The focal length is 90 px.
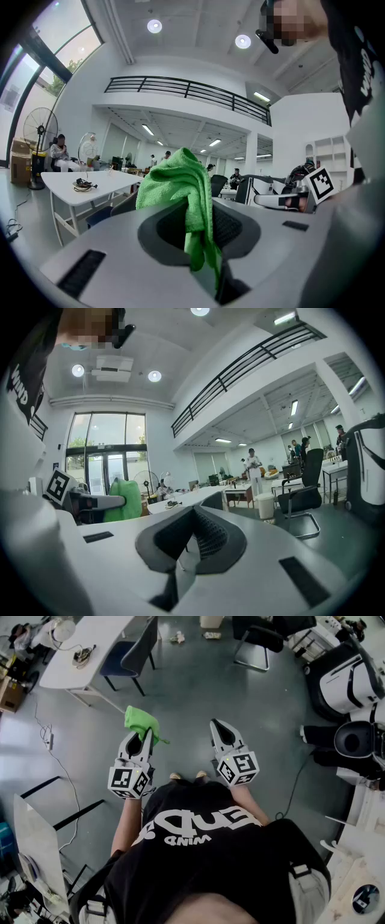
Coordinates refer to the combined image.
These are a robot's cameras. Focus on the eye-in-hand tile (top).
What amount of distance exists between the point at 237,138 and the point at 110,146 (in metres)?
6.05

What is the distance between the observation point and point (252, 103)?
2851 mm

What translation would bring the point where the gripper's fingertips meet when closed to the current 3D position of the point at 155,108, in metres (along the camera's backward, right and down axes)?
(-2.116, -1.053, -1.302)

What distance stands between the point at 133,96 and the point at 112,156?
3390 mm

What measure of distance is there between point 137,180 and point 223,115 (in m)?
2.55

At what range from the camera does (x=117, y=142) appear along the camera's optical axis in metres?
3.97

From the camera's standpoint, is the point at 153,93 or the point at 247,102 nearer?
the point at 153,93

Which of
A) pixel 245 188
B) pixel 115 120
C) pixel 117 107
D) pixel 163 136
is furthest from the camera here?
pixel 163 136

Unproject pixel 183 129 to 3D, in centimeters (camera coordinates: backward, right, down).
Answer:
(-384.8, -45.9, -109.3)

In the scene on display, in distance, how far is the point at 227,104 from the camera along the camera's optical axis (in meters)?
2.69

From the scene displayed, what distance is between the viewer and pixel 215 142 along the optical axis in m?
4.13

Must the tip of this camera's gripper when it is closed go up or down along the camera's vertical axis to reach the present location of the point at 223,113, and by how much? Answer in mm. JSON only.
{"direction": "up", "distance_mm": 1209}

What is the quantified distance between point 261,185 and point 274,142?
2113 mm

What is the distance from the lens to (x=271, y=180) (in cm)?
148.7

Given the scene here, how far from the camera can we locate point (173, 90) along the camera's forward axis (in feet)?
8.19

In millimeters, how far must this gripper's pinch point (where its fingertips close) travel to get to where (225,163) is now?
6719

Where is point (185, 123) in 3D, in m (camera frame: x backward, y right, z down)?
(-3.411, -0.340, -1.211)

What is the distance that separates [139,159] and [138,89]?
15.766 ft

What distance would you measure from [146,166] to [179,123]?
422.6 centimetres

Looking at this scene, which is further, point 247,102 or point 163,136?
point 163,136

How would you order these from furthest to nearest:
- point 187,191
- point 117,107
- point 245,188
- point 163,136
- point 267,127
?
point 163,136
point 267,127
point 117,107
point 245,188
point 187,191

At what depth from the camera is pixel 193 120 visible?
3.17m

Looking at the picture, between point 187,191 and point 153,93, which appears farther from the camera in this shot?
point 153,93

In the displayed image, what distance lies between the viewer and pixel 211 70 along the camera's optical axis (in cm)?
289.4

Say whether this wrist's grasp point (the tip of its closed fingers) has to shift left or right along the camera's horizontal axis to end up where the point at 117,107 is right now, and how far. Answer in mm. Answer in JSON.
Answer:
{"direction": "left", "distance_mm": 2427}

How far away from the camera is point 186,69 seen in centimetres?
275.7

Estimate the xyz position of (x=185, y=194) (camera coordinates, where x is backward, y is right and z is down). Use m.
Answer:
(-0.100, -0.010, 0.046)
